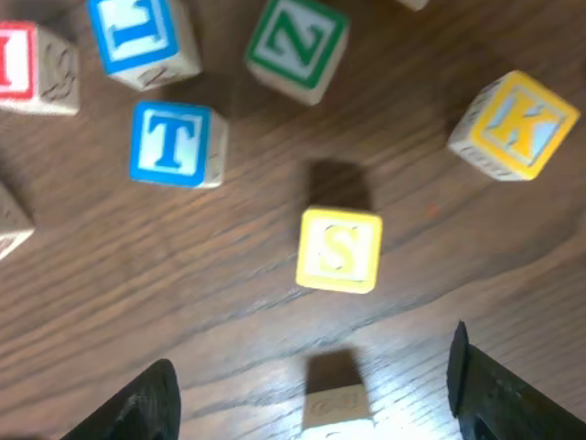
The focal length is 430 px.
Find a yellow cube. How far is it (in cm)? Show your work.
Location: (340, 233)
Opposite edges: (299, 245), (379, 254)
Span in the image = √((379 − 299)² + (254 − 245)²) = 81 px
Physical span ≈ 3.1 cm
Depth = focal length × physical span / span in the image = 430 × 3.1 / 81 = 16.5 cm
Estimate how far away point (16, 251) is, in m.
0.20
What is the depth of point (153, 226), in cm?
19.9
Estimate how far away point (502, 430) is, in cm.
7.4
